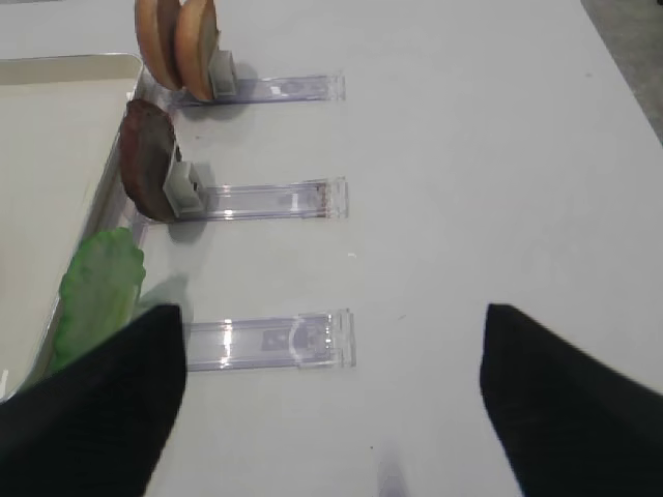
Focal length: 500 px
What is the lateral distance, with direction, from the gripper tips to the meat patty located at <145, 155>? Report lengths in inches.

left by 5.1 in

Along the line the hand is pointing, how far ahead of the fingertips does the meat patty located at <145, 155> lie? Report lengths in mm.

244 mm

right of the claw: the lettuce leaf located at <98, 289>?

no

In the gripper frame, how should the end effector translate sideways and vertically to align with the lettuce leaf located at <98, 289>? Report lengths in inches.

left by 5.2 in, down by 2.6 in

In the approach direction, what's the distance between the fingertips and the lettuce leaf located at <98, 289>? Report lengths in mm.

150 mm

